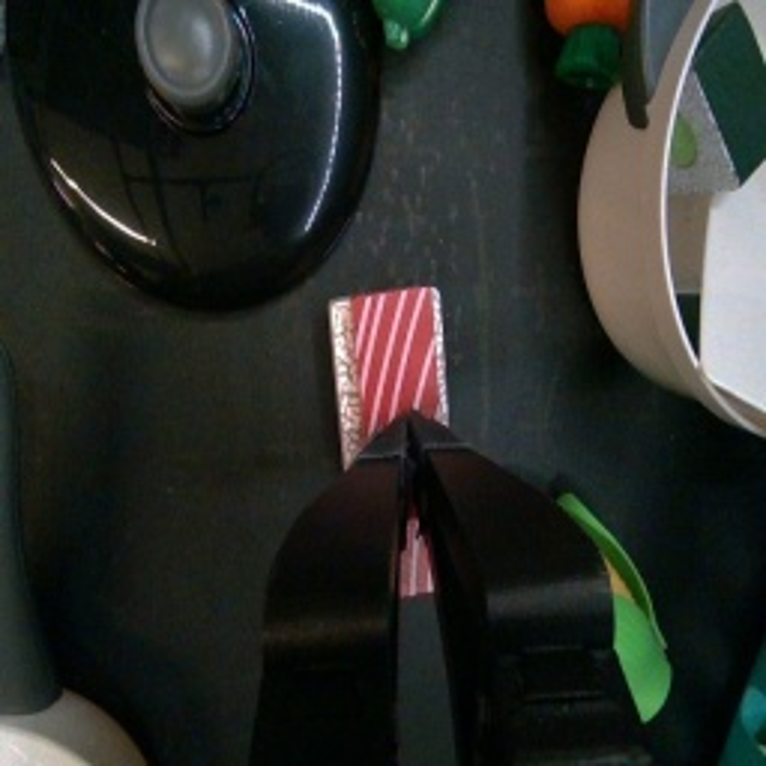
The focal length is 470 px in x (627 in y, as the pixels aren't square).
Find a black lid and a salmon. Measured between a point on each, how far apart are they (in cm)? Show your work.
Black lid: at (195, 145), depth ~ 13.7 cm
Salmon: at (396, 372), depth ~ 14.8 cm
Gap across the image ~ 7.7 cm
Depth gap = 14.8 - 13.7 = 1.1 cm
Total distance = sqrt(gap across the image**2 + depth gap**2) = sqrt(7.7**2 + 1.1**2) = 7.8 cm
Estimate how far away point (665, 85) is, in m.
0.119
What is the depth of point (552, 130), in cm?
16.5
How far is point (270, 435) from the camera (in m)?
0.161
